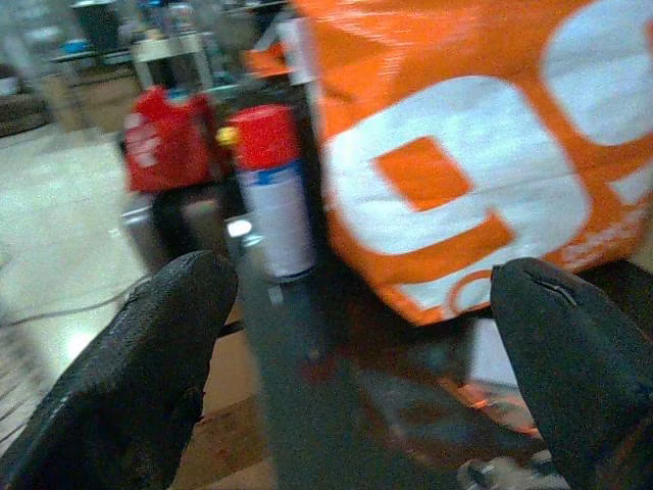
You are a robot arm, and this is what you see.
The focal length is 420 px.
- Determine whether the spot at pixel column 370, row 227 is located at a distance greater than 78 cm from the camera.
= No.
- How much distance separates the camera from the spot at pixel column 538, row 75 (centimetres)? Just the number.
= 28.7
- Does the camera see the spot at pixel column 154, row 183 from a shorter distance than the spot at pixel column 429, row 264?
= No.
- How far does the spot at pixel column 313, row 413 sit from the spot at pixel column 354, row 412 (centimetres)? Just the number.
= 3.3
